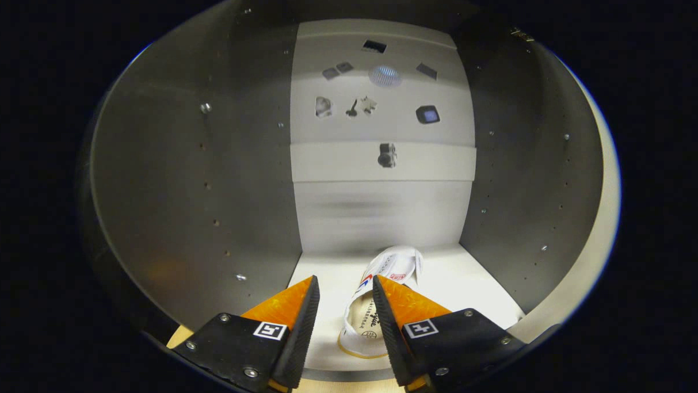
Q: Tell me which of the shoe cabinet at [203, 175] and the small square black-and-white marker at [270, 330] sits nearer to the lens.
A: The small square black-and-white marker is nearer.
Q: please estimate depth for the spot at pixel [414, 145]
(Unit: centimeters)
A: Estimated at 27cm.
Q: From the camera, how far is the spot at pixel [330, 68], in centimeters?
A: I'd say 25cm.
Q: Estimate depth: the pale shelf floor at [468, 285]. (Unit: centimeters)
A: 20cm or so.
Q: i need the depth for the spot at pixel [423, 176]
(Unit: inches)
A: Its depth is about 11in.
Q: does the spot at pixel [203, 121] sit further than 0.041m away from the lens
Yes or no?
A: yes
